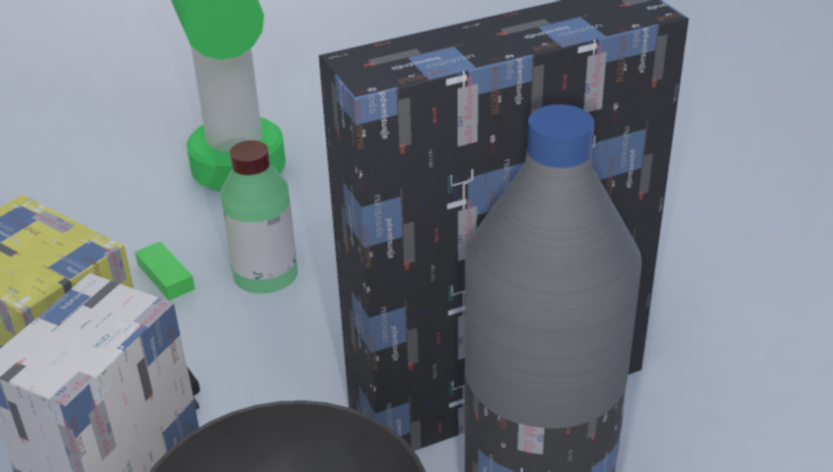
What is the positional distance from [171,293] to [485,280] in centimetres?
42.8

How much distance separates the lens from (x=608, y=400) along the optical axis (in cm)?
57.1

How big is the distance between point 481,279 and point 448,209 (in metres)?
0.12

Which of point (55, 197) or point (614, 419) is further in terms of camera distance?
point (55, 197)

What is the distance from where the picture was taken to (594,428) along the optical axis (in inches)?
22.70

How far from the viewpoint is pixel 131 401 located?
633 millimetres

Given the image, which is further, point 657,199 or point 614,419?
point 657,199

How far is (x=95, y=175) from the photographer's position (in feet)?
3.44

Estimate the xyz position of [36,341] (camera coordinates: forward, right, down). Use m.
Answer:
(0.620, -0.212, 0.059)

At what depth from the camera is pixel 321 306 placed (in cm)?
88.8

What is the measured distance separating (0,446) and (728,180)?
656mm

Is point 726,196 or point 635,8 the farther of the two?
point 726,196

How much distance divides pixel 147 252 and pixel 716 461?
0.48 meters

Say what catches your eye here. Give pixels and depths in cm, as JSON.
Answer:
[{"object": "box", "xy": [454, 158], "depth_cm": 63.4}, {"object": "block", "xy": [165, 270], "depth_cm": 90.6}]

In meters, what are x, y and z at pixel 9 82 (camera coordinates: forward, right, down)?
(1.199, -0.440, -0.166)

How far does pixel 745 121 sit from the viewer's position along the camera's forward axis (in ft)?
3.60

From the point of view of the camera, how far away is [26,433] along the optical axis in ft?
2.03

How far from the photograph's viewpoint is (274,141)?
3.357ft
